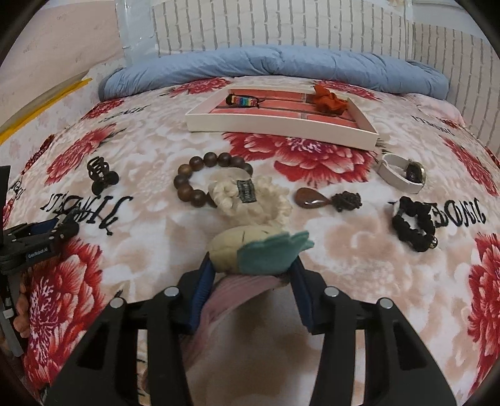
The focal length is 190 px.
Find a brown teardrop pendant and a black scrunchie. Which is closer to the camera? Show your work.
Brown teardrop pendant: pixel (308, 198), depth ≈ 19.6 cm
Black scrunchie: pixel (414, 240), depth ≈ 13.9 cm
Compare the depths: 13.9 < 19.6
Closer to the camera: black scrunchie
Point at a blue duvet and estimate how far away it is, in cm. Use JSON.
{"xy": [370, 71], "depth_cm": 59.9}
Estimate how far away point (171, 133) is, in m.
0.319
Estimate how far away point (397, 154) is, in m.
0.269
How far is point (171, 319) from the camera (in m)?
0.061
